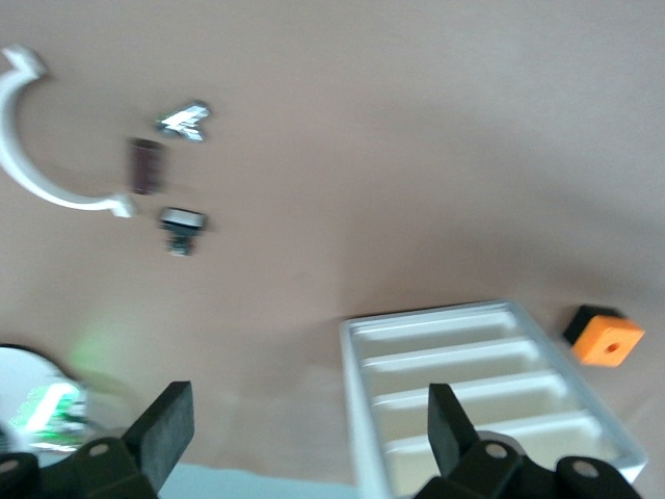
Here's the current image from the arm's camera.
How far off is point 597,234 from point 200,66?
A: 60.8 cm
B: 128.6 cm
A
Which object, point 227,451 or point 171,315, has more distance to the camera?
A: point 227,451
B: point 171,315
A
Is point 200,66 farther from the camera than point 513,168?
A: Yes
B: No
B
From where this photo was taken, how far away is point 597,234?
A: 61.7 cm
B: 41.2 cm
A
What's the camera depth reading for point 519,431?
A: 46.7 cm
B: 66.2 cm
C: 94.0 cm
D: 32.9 cm
A
Give me the range from the camera to point 109,243.
A: 54.1 cm
B: 25.4 cm
A
If you measured straight from point 519,431 to point 227,451 with a ruler, what would you get?
A: 97.6 cm
B: 167.2 cm
C: 57.0 cm
C
For the log: distance between point 109,243 and point 513,168?
A: 114.7 cm
B: 55.8 cm
B
